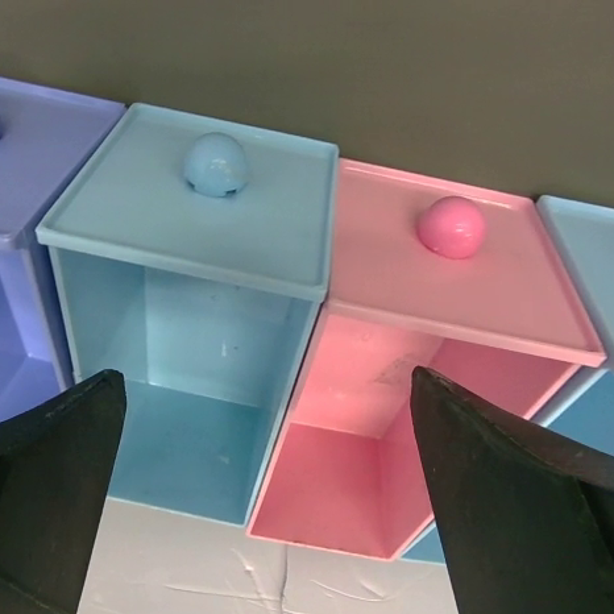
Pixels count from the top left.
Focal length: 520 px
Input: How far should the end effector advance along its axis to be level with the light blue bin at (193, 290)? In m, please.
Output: 0.079 meters.
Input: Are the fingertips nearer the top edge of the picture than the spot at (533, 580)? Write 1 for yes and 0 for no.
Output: 1.
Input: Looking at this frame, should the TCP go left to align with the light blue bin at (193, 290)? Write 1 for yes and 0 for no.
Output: 1
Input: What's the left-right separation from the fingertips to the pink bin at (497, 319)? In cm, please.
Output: Right by 6.2 centimeters.
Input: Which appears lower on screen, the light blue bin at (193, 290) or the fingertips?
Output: The fingertips.
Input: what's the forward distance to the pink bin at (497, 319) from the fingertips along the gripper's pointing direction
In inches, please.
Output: 0.3 inches.
